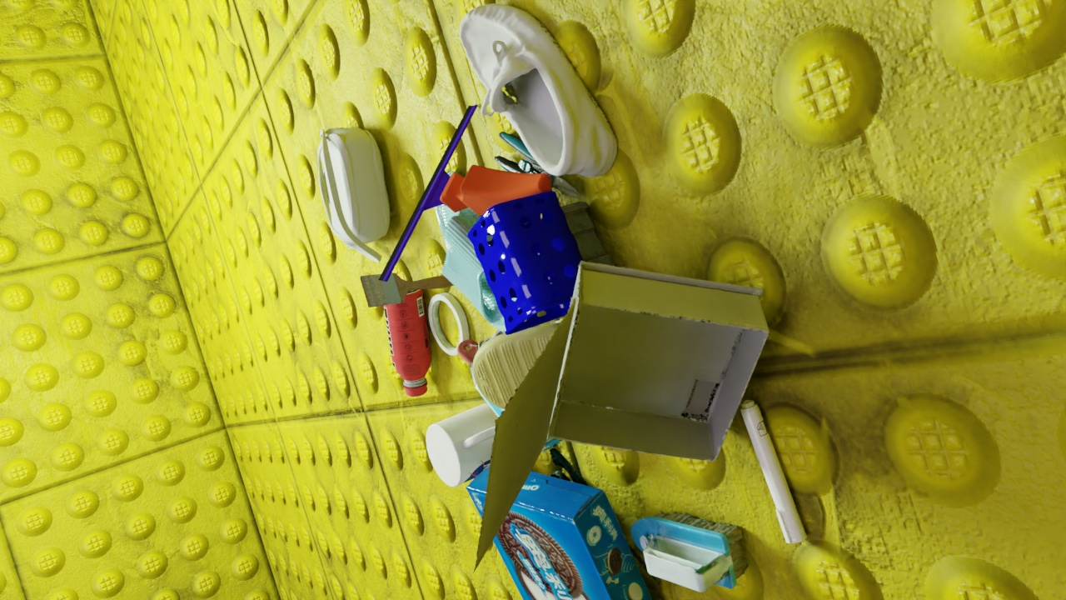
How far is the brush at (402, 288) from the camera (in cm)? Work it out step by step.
Edges: (363, 289), (451, 284)
Actual size across the line of sight: about 11.9 cm
Apparent size = sqrt((451 - 363)^2 + (289 - 284)^2) = 88 px
Focal length: about 760 px
Distance = focal length * actual size / apparent size = 760 * 11.9 / 88 = 102.8 cm
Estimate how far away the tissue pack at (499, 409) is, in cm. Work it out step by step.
Edges: (472, 364), (558, 446)
Actual size across the line of sight: about 14.3 cm
Apparent size = sqrt((558 - 472)^2 + (446 - 364)^2) = 119 px
Distance = focal length * actual size / apparent size = 760 * 14.3 / 119 = 91.3 cm
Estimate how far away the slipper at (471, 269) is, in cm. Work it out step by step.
Edges: (467, 208), (498, 332)
Actual size across the line of sight: about 15.5 cm
Apparent size = sqrt((498 - 467)^2 + (332 - 208)^2) = 128 px
Distance = focal length * actual size / apparent size = 760 * 15.5 / 128 = 92.0 cm
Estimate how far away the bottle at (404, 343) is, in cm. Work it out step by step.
Edges: (407, 294), (422, 395)
Actual size across the line of sight: about 15.8 cm
Apparent size = sqrt((422 - 407)^2 + (395 - 294)^2) = 102 px
Distance = focal length * actual size / apparent size = 760 * 15.8 / 102 = 117.7 cm
